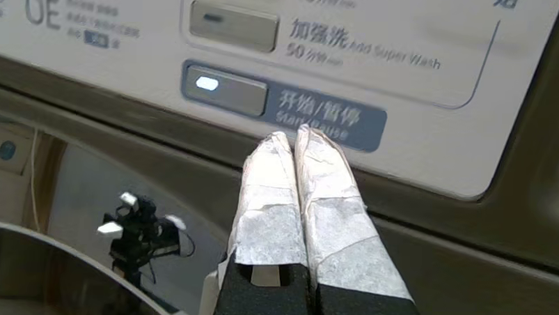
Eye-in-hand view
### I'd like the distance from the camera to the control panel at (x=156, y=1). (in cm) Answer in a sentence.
From the lens, the control panel at (x=156, y=1) is about 16 cm away.

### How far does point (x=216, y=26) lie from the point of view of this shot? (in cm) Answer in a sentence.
The camera sees point (x=216, y=26) at a depth of 16 cm.

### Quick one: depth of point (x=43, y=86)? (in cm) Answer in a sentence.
Measured from the camera, point (x=43, y=86) is 20 cm away.

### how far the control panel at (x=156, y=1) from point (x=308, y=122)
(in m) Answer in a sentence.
A straight line from the control panel at (x=156, y=1) to point (x=308, y=122) would be 0.07 m long.

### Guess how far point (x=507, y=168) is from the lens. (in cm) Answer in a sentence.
The estimated depth of point (x=507, y=168) from the camera is 14 cm.

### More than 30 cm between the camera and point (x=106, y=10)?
No

